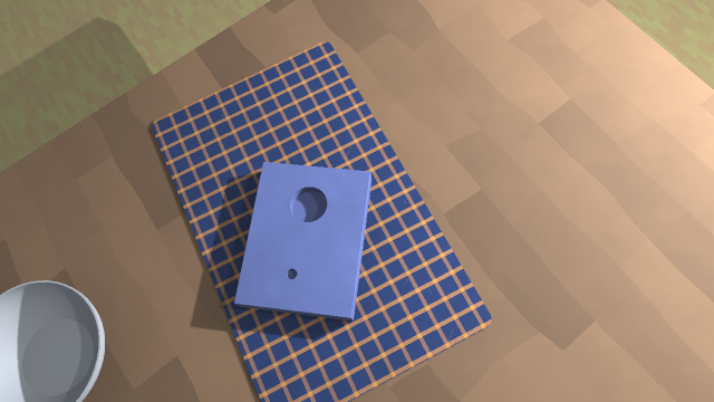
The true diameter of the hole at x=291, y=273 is 1 centimetre.
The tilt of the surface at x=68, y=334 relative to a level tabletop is 0 deg.
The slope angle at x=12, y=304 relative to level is 62 deg.
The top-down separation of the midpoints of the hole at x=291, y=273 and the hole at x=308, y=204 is 7 centimetres.
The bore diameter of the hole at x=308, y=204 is 4 centimetres.
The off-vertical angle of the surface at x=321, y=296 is 90 deg.
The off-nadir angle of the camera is 20 deg.
